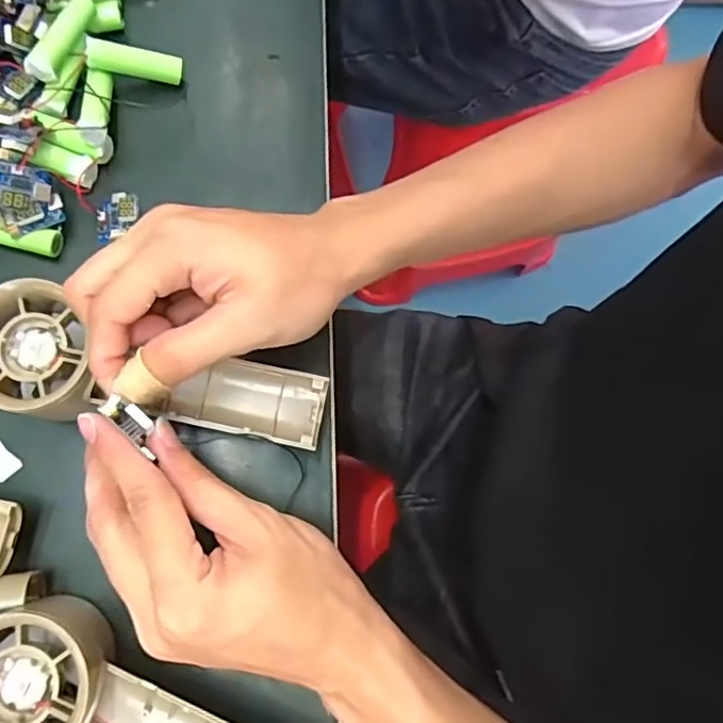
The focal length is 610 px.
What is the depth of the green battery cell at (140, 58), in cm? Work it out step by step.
Edge pixels: (85, 51), (182, 74)
Physical size ≈ 5.4 cm
Size in the image = √((182 - 85)² + (74 - 51)²) = 100 px
Distance = focal length · physical size / size in the image = 610 · 5.4 / 100 = 32.9 cm
